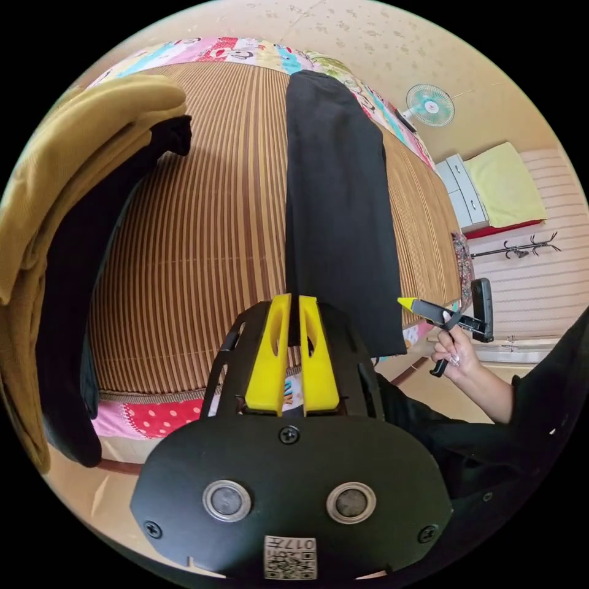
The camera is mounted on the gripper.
From the viewpoint of this photo, the spot at [280, 167] is 0.248 m away.
The estimated depth of the spot at [281, 226] from the camera is 0.244 m.
Measured from the camera, the spot at [427, 292] is 0.462 m away.
The depth of the spot at [418, 270] is 0.436 m.
The distance from the camera to the spot at [242, 194] comes out to 0.217 m.
Looking through the camera, the spot at [363, 270] is about 0.299 m away.
